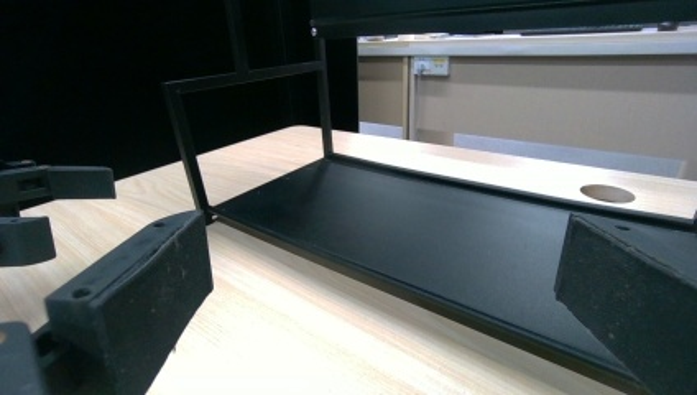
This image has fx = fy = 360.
- What is the depth value of the spot at pixel 283,255?
- 12 in
- What's the length of the vector from the spot at pixel 503,132 to the spot at pixel 40,282?
- 69 in
- Compare the depth of the spot at pixel 632,148 and the spot at pixel 40,282; which is closer to the camera?
- The spot at pixel 40,282
- From where this photo was taken, how far away is the spot at pixel 413,183?
- 16 in
- If you stretched a string from the spot at pixel 283,255 straight to the spot at pixel 582,132, how long would it be?
- 63 in
- How distant is the spot at pixel 572,191 from the spot at pixel 632,148?
- 53 in
- Depth check: is the spot at pixel 572,191 in front of the spot at pixel 503,132 from the camera's point of view? True or false?
- True
- distance camera the spot at pixel 582,132
- 58 in
